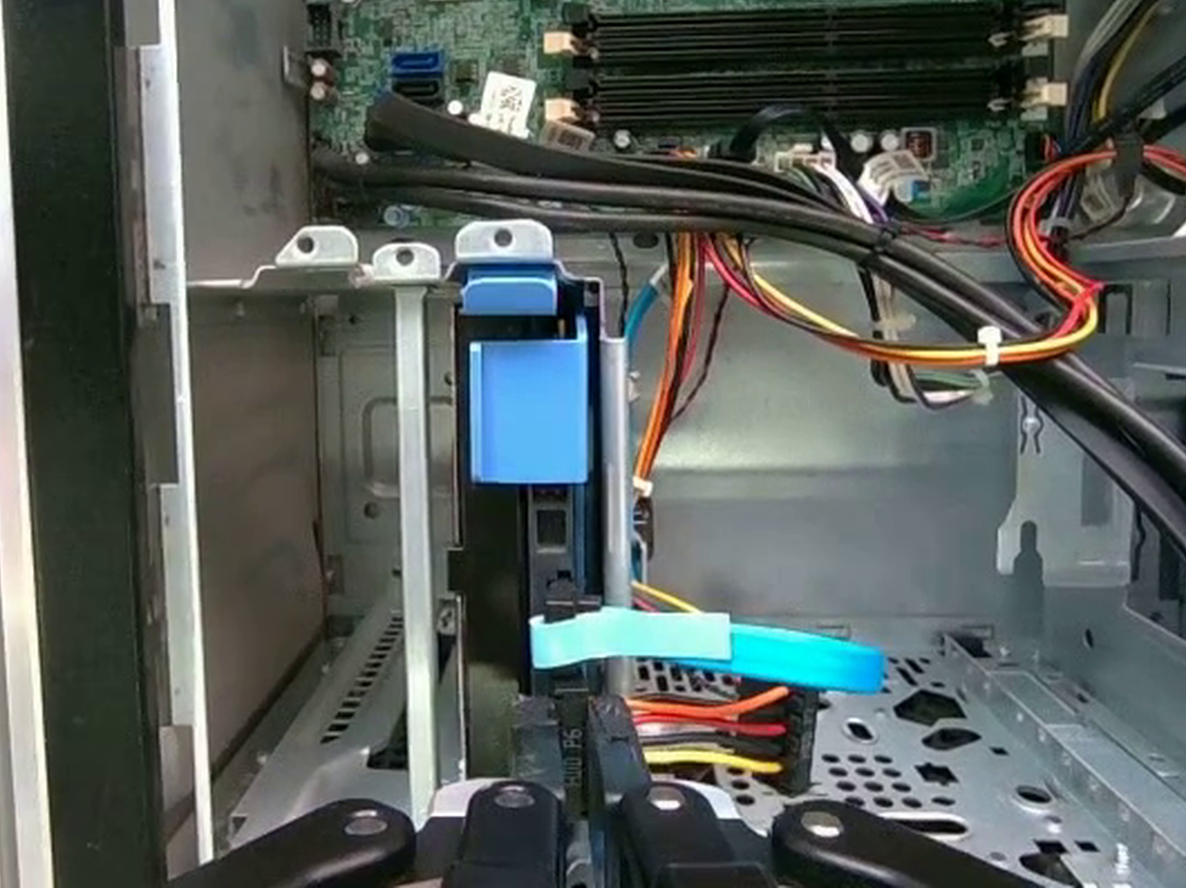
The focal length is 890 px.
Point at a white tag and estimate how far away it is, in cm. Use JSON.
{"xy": [509, 95], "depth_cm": 22.7}
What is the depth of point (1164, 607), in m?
0.248
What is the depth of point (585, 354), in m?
0.163
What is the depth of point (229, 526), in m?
0.234
